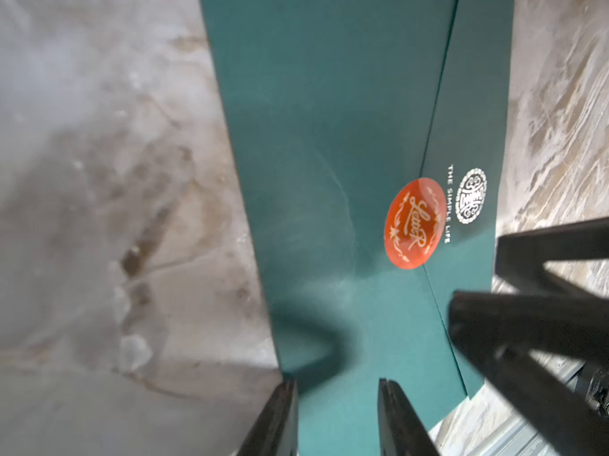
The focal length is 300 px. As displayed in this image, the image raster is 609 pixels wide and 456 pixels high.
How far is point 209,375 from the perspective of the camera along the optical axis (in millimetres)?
84

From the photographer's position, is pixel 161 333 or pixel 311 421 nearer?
pixel 161 333

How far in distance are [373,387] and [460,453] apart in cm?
10.8

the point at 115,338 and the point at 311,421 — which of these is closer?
the point at 115,338

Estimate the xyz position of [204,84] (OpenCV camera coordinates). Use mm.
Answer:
(-21, -28, 66)

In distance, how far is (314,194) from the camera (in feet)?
0.27

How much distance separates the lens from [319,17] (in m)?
0.07

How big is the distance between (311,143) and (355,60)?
0.077 feet

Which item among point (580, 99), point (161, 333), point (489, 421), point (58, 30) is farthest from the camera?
point (489, 421)

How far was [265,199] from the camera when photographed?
0.256 ft

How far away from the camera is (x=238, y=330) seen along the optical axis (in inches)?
3.32

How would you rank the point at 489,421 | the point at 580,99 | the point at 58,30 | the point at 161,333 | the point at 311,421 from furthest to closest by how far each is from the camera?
the point at 489,421 > the point at 580,99 > the point at 311,421 > the point at 161,333 > the point at 58,30

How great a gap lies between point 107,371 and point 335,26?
91 millimetres

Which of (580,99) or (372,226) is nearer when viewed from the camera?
(372,226)

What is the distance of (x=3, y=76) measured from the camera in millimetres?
54

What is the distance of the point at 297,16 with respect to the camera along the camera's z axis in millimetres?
69

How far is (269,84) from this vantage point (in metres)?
0.07

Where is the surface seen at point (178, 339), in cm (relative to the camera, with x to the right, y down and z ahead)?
(-3.0, 2.5, 7.8)

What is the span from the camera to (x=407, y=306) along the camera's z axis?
113 mm

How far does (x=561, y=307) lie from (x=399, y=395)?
0.05 meters

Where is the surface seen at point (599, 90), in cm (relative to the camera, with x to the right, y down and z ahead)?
(16.2, -7.1, 14.6)

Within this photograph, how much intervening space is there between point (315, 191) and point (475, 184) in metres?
0.07

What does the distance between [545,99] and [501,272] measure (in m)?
0.08
